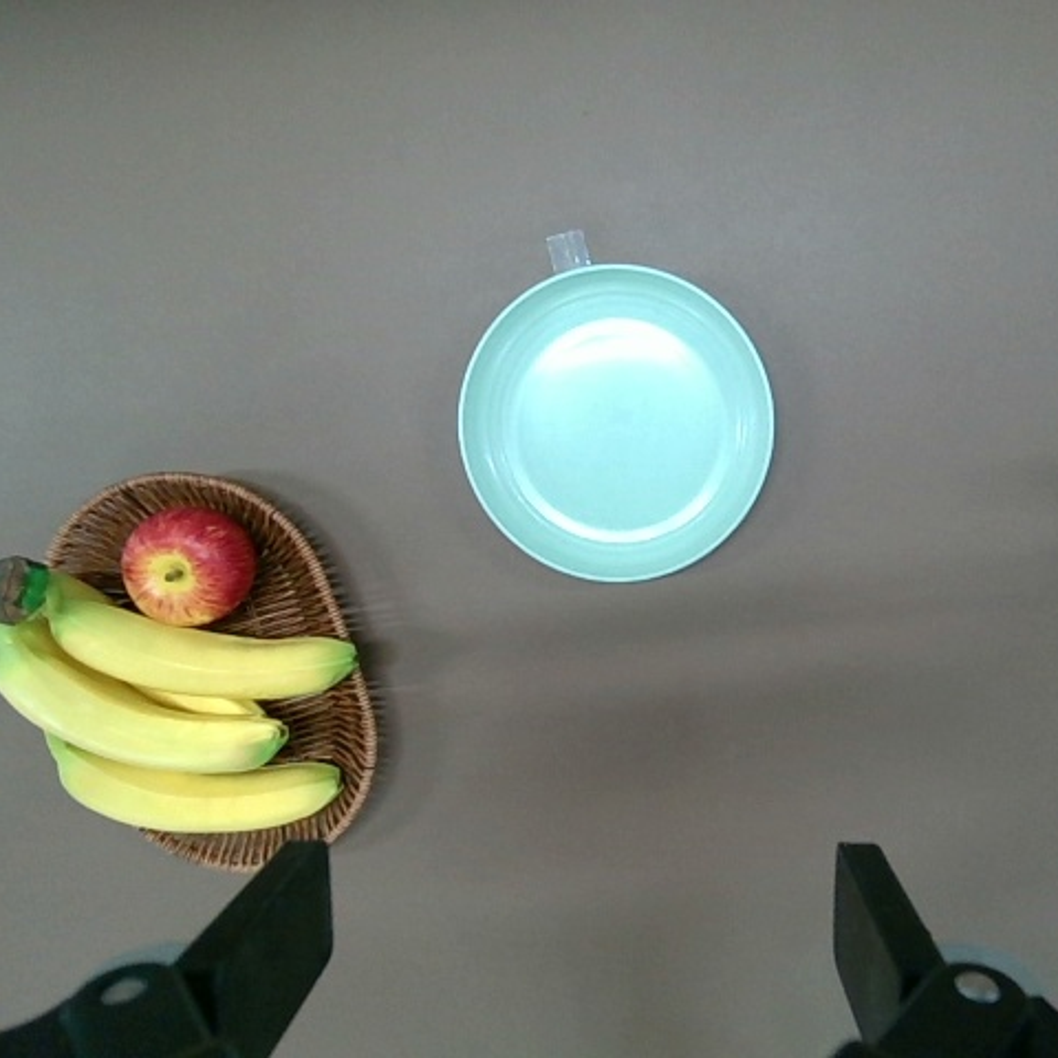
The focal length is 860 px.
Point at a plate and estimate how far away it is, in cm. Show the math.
Pixel: (616, 417)
Endpoints: (616, 265), (616, 580)
Apparent size = 580 − 265 = 315 px
Physical size ≈ 19.7 cm
Depth = focal length × physical size ÷ apparent size = 860 × 19.7 ÷ 315 = 53.8 cm
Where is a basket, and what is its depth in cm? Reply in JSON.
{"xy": [292, 600], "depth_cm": 57.6}
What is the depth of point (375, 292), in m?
0.555
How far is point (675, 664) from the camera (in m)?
0.582
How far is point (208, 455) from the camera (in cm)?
57.8
